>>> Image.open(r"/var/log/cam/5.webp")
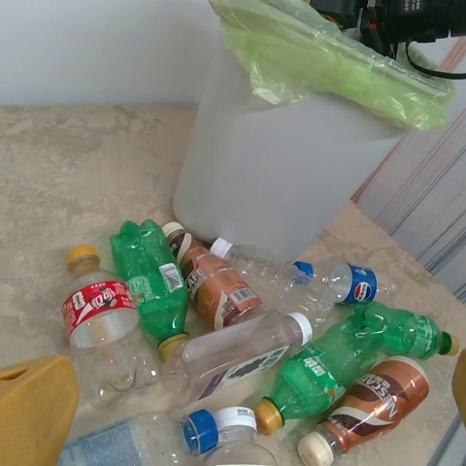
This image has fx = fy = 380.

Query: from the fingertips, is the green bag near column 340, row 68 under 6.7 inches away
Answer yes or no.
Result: No.
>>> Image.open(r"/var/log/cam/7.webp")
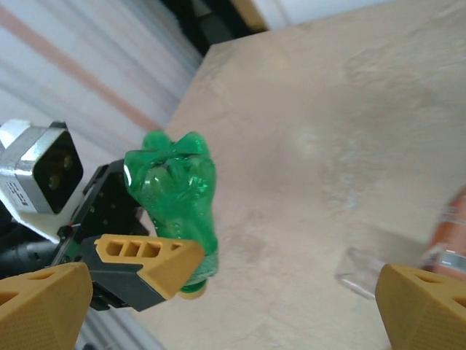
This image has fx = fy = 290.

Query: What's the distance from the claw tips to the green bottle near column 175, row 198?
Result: 3.3 inches.
